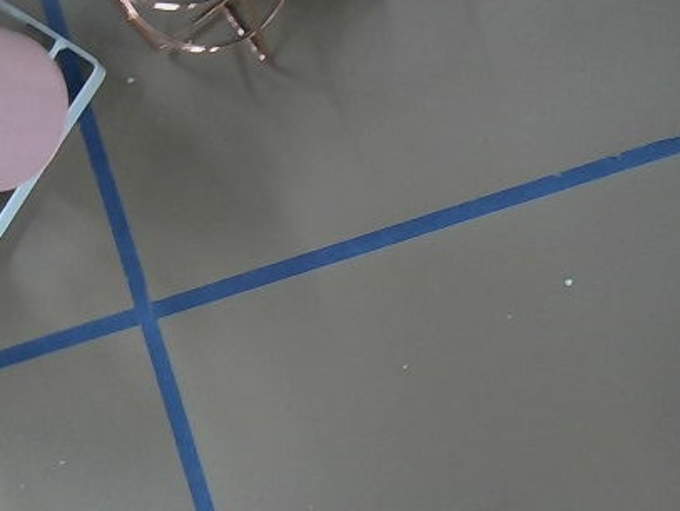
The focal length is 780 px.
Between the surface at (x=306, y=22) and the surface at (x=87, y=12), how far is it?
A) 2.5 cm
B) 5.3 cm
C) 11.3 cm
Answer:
C
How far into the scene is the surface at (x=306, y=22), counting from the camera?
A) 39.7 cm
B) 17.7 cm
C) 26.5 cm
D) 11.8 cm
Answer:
A
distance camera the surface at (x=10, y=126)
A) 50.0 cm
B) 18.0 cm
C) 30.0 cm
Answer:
C
